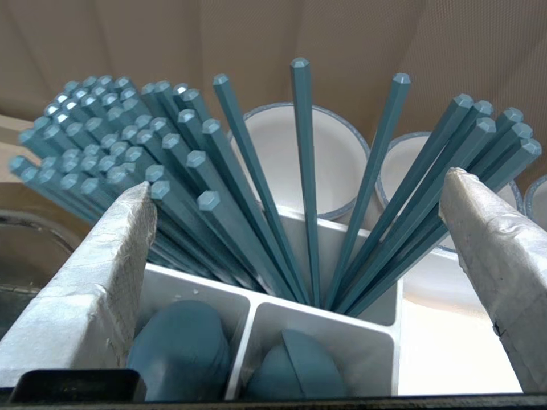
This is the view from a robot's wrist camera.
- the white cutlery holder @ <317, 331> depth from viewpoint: 19.1 cm
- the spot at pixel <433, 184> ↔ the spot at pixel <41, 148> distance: 14.8 cm
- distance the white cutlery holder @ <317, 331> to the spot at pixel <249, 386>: 4.4 cm
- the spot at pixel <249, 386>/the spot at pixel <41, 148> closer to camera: The spot at pixel <41, 148>
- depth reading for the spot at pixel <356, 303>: 22.0 cm
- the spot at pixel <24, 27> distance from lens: 28.6 cm
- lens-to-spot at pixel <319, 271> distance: 22.3 cm
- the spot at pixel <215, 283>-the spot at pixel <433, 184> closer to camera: The spot at pixel <433, 184>
